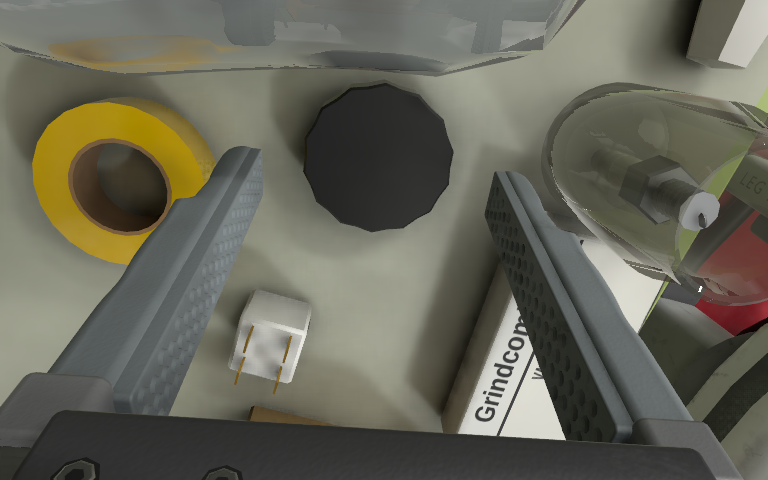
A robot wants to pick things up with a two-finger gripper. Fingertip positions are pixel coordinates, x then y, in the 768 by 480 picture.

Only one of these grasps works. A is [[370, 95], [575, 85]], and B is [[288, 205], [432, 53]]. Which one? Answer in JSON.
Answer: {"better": "B", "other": "finger_hits_object"}

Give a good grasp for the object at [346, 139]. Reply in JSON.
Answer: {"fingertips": [[279, 160], [476, 146]]}

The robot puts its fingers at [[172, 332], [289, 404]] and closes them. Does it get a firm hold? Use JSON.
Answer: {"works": false, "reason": "slips"}

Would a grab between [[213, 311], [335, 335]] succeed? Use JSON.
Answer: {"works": true}

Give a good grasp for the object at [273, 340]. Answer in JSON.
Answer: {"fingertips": [[217, 314], [327, 343]]}

